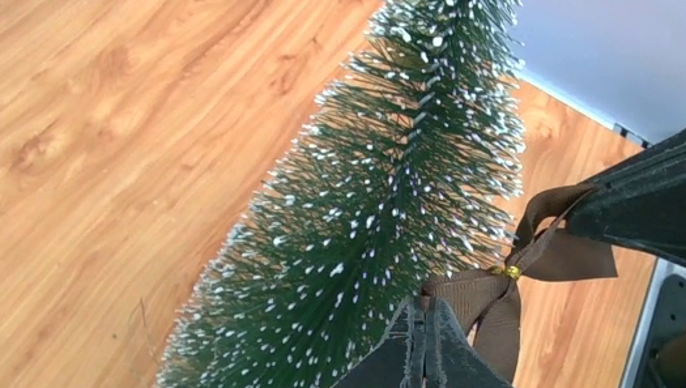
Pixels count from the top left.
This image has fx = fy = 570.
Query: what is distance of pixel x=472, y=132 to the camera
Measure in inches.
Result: 6.5 inches
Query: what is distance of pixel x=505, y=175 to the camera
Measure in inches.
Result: 6.6 inches
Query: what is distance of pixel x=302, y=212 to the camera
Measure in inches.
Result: 7.5 inches
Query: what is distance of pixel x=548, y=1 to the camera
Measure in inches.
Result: 24.3 inches
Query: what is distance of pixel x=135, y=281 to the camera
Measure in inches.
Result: 18.9 inches
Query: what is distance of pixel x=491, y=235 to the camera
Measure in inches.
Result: 6.6 inches
